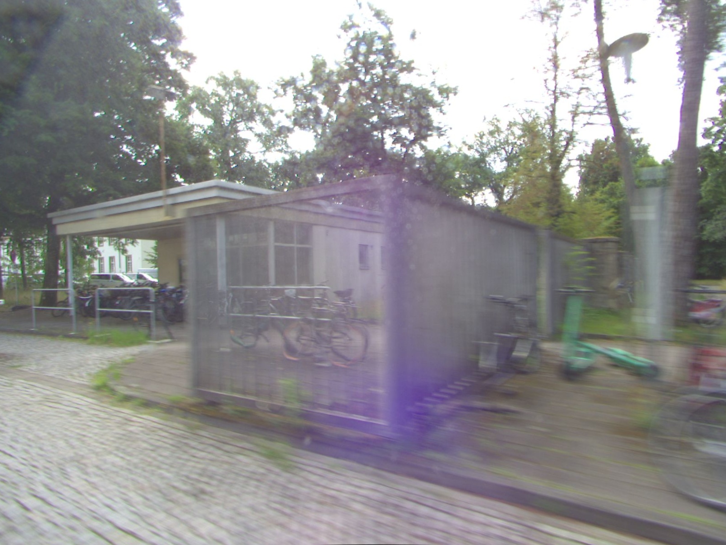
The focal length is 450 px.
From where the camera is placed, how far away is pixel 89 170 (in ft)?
59.7

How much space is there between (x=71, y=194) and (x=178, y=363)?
18.2 metres

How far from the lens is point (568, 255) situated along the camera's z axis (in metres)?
10.2

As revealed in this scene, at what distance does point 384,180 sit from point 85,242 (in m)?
46.2

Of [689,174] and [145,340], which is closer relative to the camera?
[689,174]

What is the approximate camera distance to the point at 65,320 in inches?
591

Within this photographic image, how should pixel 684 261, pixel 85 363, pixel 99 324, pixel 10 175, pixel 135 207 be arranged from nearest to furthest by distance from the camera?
pixel 85 363, pixel 684 261, pixel 99 324, pixel 135 207, pixel 10 175

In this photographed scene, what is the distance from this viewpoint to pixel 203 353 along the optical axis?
5.23 metres

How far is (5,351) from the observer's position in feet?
32.1

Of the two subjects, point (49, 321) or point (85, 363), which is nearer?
point (85, 363)

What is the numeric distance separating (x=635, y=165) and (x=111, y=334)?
11.1 meters

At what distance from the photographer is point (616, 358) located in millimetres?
5765

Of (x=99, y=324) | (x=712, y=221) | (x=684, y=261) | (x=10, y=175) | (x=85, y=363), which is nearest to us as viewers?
(x=85, y=363)

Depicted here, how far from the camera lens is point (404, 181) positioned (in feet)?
12.5

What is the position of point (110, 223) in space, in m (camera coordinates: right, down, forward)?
(-8.54, -1.59, 15.35)

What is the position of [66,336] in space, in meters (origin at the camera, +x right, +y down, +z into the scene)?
(-7.63, 1.59, 11.66)

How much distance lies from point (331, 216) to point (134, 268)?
64948 millimetres

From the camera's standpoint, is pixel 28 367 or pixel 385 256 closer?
pixel 385 256

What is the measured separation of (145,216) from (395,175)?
1263 cm

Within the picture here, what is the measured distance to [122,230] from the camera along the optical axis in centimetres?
1610

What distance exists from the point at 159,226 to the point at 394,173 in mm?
13105

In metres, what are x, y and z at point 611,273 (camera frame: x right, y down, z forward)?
(7.19, 0.02, 12.68)

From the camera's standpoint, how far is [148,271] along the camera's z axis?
2107 inches
